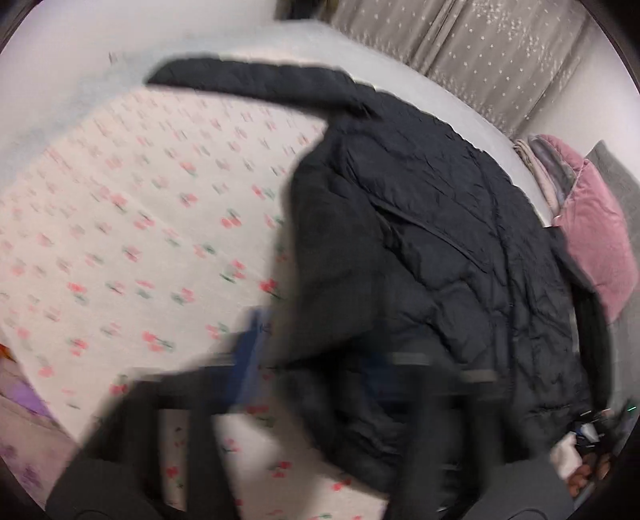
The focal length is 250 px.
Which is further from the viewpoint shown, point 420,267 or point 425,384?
point 420,267

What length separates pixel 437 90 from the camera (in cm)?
83.1

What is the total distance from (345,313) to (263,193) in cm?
13.3

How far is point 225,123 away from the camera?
0.244 m

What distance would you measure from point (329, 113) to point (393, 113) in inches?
4.42

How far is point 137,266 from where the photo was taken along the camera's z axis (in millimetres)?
139

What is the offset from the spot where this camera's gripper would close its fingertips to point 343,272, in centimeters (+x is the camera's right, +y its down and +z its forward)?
(1.8, -2.4, 0.6)

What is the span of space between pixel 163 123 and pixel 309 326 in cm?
27.2

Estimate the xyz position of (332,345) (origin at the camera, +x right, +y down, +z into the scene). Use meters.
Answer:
(0.010, 0.043, 0.108)

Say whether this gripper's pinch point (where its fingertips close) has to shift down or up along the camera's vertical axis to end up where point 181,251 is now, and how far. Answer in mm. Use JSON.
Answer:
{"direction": "up", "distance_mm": 36}

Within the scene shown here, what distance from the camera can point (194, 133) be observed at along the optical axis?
8.72 inches

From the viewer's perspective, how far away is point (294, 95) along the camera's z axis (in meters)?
0.284

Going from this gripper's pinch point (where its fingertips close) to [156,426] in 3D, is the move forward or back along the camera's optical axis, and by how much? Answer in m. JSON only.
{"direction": "back", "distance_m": 0.083}

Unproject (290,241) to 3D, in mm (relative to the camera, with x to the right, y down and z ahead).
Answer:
(-16, -9, 188)

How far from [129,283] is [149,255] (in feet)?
0.083

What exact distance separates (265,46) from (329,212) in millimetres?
625

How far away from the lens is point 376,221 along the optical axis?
18.7 cm

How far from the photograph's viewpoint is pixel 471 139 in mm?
569

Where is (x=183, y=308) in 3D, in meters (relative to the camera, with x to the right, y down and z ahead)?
(-0.080, 0.035, 0.137)

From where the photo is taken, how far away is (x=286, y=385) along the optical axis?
0.431 feet

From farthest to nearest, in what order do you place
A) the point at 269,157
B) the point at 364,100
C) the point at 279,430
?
1. the point at 364,100
2. the point at 269,157
3. the point at 279,430

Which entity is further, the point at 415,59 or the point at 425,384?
the point at 415,59

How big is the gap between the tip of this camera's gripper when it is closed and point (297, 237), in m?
0.065

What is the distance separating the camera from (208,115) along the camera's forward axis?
0.244m

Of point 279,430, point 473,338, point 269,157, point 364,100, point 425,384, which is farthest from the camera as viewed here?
point 364,100

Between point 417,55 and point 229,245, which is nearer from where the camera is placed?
point 229,245

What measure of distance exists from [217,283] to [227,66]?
37.0cm
